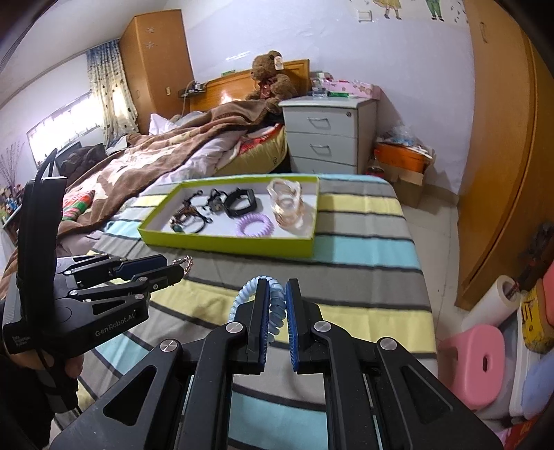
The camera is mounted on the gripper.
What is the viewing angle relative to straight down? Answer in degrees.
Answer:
52
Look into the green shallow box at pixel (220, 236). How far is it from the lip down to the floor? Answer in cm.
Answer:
3.1
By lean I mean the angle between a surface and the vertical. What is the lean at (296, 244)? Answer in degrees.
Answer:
1
